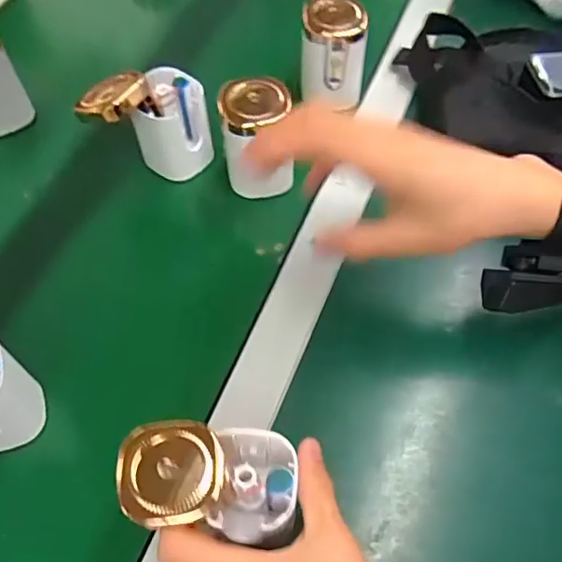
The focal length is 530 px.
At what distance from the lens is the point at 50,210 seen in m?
0.50

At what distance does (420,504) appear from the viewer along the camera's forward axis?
1.033 ft

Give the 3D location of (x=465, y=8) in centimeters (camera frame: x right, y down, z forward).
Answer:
(21.1, -29.1, 66.7)

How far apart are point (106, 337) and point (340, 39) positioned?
0.34 meters

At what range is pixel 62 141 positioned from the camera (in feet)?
1.97

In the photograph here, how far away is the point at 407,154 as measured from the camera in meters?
0.32

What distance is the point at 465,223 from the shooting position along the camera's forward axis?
32.2 centimetres

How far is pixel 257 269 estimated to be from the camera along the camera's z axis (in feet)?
1.76

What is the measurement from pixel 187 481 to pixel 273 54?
0.58m

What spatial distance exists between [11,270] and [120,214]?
0.11 metres

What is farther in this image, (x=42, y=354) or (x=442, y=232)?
(x=42, y=354)

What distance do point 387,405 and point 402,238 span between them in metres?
0.12

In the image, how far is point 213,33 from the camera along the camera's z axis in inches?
27.90

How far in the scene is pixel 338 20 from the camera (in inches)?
19.74

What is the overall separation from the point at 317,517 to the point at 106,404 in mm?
322

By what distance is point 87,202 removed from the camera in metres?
0.50

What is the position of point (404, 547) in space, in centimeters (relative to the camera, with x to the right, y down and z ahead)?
(7.8, 16.7, 29.8)

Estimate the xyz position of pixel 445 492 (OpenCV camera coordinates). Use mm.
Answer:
(109, 140, 319)

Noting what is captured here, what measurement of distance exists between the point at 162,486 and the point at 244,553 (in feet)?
0.18
